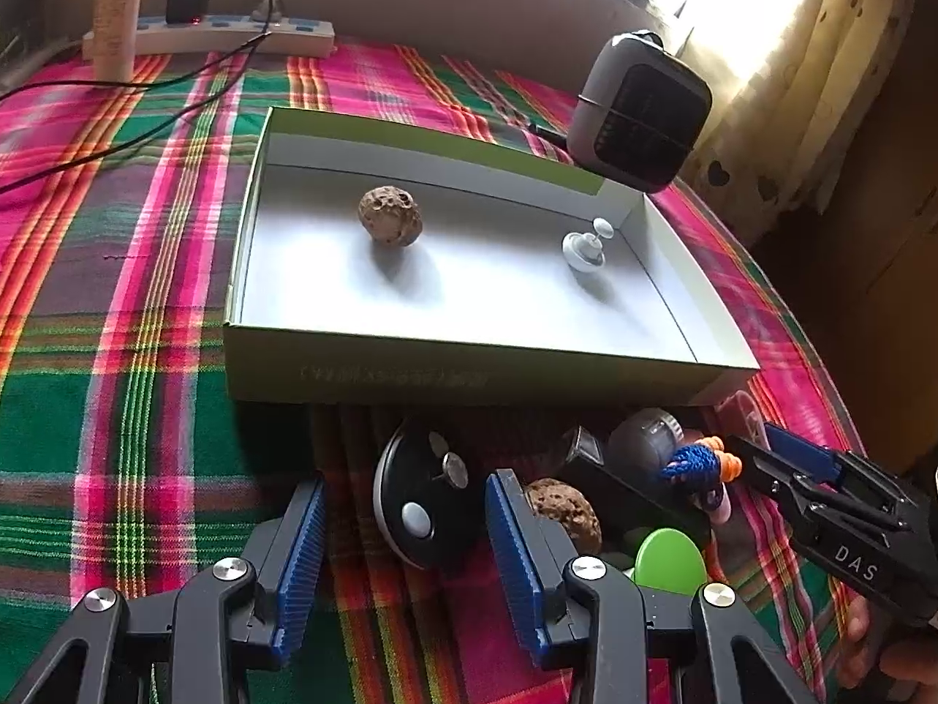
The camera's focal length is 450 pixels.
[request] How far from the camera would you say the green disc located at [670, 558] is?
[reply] 110 millimetres
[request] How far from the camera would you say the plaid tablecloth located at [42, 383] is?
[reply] 115 millimetres
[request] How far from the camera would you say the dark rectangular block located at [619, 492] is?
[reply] 125 millimetres
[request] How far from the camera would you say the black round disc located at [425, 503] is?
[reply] 111 millimetres
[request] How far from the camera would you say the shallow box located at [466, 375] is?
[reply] 138 millimetres
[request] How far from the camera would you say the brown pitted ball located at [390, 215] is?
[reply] 176 millimetres
